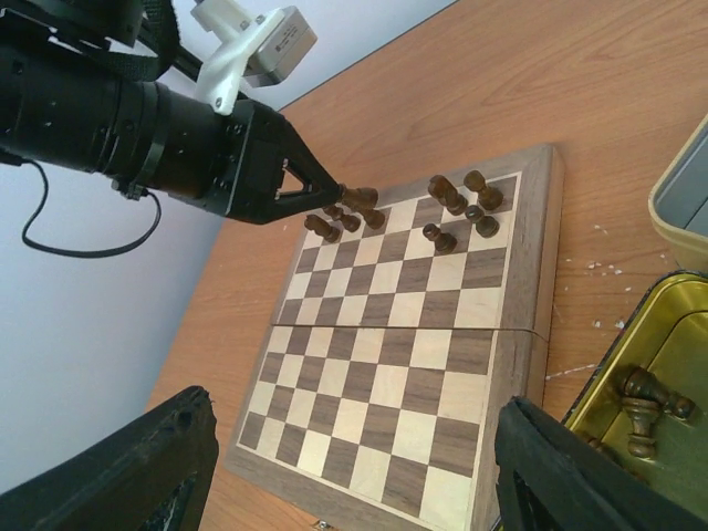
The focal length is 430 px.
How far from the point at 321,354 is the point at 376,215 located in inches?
5.34

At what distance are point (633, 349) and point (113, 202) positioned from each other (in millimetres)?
738

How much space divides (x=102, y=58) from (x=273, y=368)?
0.981 ft

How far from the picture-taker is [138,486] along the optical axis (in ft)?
0.210

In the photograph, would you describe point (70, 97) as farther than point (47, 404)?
No

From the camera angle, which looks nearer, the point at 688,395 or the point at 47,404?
the point at 688,395

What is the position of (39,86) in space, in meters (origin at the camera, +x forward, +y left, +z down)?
(0.186, 0.137, -0.077)

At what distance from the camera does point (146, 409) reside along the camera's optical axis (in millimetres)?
666

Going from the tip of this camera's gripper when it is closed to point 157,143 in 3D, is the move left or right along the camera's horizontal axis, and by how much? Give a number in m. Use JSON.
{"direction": "left", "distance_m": 0.102}

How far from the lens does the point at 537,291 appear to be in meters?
0.267

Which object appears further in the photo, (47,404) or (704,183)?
(47,404)

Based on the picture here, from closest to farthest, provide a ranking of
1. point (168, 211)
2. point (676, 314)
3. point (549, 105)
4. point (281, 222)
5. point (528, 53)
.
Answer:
point (676, 314) < point (549, 105) < point (528, 53) < point (281, 222) < point (168, 211)

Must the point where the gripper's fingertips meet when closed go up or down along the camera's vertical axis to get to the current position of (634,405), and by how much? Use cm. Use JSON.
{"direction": "down", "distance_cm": 3.7}

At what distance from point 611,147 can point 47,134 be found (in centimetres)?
33.7

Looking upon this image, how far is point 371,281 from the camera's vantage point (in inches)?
14.90

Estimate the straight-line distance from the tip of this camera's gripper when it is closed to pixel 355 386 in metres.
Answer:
0.249

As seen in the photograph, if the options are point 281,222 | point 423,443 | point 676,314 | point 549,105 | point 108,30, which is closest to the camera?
point 108,30

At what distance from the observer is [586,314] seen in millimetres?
263

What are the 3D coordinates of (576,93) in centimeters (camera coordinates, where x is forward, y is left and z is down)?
(34.2, -17.8, -13.5)

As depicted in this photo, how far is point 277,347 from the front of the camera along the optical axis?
1.420ft

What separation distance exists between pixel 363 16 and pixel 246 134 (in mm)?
499

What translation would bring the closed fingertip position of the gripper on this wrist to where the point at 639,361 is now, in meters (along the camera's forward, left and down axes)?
(0.121, -0.144, 0.017)

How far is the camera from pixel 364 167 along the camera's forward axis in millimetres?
517

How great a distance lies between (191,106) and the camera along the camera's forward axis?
236 millimetres

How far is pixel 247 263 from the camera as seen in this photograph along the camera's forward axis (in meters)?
0.628

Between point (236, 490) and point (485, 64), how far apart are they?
49.4 centimetres

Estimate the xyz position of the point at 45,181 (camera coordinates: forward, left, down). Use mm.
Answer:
(632, 454, -120)
